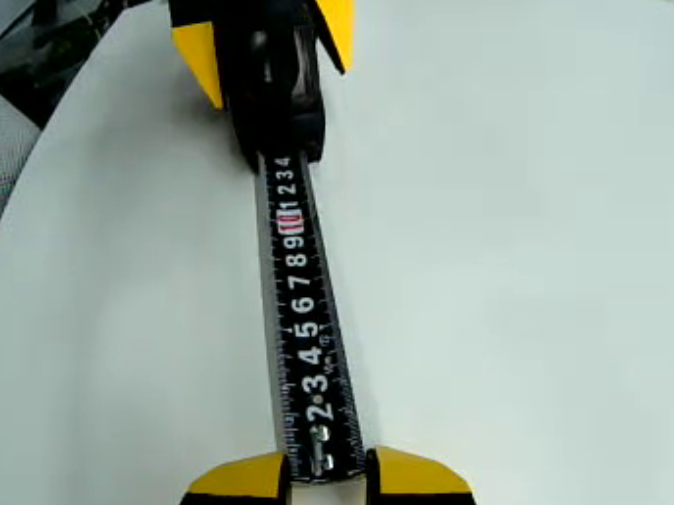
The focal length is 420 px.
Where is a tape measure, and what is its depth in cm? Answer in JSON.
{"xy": [322, 443], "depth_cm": 11.6}
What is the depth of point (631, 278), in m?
0.150
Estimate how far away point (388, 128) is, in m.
0.211
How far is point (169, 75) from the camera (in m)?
0.273
